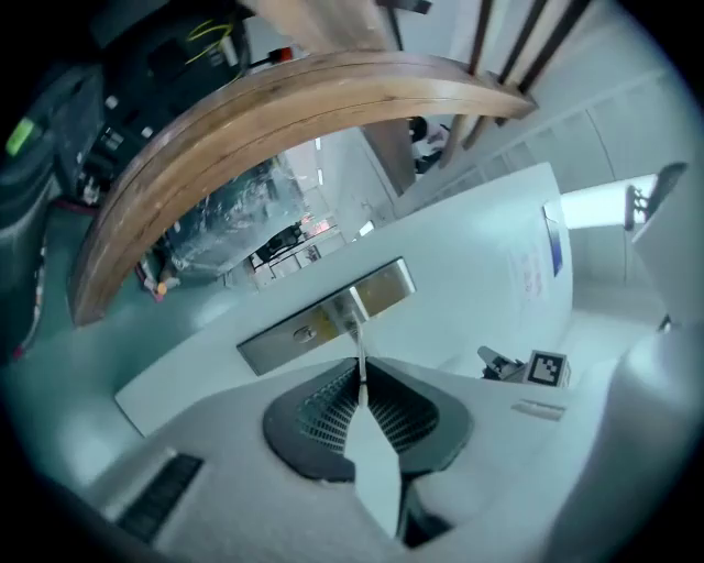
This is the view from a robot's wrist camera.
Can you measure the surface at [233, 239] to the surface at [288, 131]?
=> I get 29.6 inches.
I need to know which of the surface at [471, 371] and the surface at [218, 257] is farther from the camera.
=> Probably the surface at [218, 257].
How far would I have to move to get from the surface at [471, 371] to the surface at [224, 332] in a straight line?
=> Approximately 21.9 inches.
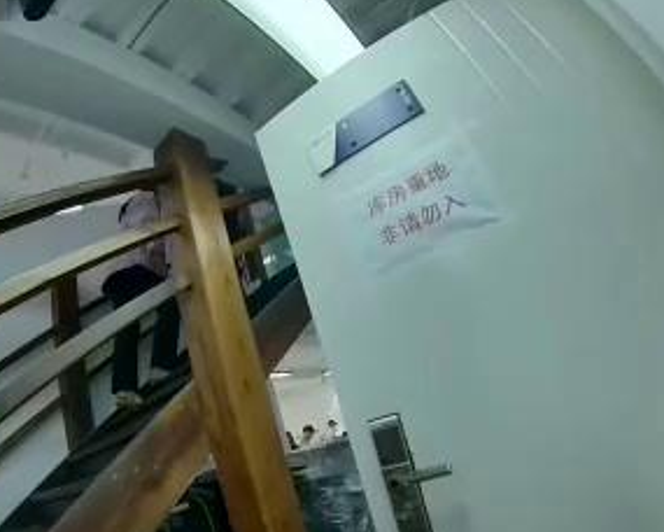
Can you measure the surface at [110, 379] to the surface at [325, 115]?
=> I get 77.9 inches.
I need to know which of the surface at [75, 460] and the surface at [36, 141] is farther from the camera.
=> Probably the surface at [36, 141].
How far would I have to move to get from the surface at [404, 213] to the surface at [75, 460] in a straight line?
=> Approximately 65.0 inches.
